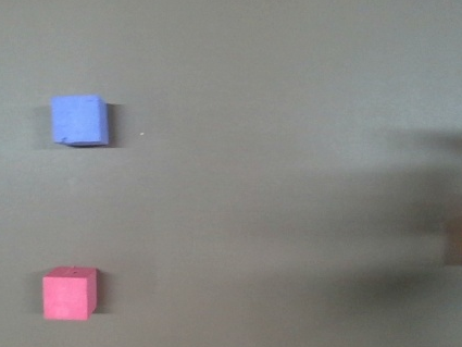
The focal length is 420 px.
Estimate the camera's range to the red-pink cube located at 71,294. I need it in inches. 22.4 in or so.
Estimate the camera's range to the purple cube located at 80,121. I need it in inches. 21.3 in or so.
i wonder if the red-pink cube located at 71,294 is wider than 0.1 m no
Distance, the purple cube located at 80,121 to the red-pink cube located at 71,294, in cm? About 23.0 cm, straight-line.
